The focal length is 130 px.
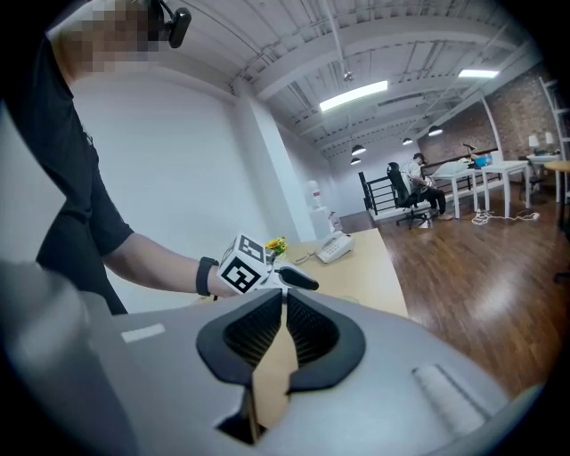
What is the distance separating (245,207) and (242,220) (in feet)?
0.468

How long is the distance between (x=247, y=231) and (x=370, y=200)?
3923mm

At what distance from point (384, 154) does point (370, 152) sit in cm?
57.8

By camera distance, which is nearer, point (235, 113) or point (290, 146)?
point (235, 113)

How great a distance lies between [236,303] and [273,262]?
8.04 inches

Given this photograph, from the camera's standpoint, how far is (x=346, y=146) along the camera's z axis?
4.805 m

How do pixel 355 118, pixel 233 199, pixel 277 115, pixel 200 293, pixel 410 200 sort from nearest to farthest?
1. pixel 200 293
2. pixel 233 199
3. pixel 410 200
4. pixel 277 115
5. pixel 355 118

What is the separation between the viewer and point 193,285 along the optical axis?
22.1cm

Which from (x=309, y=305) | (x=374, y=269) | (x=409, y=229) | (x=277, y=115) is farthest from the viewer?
(x=277, y=115)

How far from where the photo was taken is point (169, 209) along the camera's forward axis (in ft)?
2.289

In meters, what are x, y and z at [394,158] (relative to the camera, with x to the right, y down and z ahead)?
(4.280, -2.595, 4.102)

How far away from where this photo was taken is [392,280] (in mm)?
363

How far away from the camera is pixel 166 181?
0.691m

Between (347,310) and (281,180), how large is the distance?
58.31 inches

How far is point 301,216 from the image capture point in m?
1.639

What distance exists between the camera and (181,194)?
77.4 centimetres

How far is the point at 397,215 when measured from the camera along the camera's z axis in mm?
2654

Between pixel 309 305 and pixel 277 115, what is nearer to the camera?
pixel 309 305

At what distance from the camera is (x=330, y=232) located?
2.023 metres

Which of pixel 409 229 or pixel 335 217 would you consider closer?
pixel 409 229

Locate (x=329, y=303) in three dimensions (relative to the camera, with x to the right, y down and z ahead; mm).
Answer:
(30, 53, 81)

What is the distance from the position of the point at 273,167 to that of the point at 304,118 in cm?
263.3

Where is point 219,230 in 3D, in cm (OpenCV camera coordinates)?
(-51.3, 3.9, 98.5)
